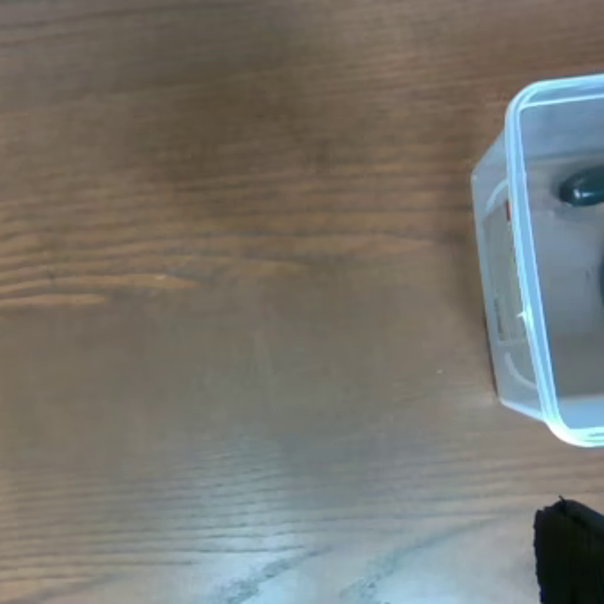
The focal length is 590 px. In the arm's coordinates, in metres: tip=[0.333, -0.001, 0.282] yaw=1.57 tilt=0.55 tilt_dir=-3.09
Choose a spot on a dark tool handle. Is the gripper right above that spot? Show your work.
Dark tool handle: pixel (595, 186)
Where the gripper would land: (264, 419)
Offset right in the picture ~ 0.211 m
Offset up in the picture ~ 0.151 m
Picture right, in the arm's axes = (cos(yaw), sin(yaw)) = (cos(1.57), sin(1.57)) = (0.001, 1.000)
Picture up, in the arm's axes = (-sin(yaw), cos(yaw)) = (-1.000, 0.001)
Move = offset right * picture right + offset up * picture up = 0.211 * (0.001, 1.000) + 0.151 * (-1.000, 0.001) = (-0.151, 0.211) m
Target = tip + move = (0.333, -0.001) + (-0.151, 0.211) = (0.182, 0.210) m
Distance to move = sqrt((-0.151)**2 + 0.211**2) = 0.259 m
Lined up (within 0.02 m)? 0.259 >= 0.02, so no
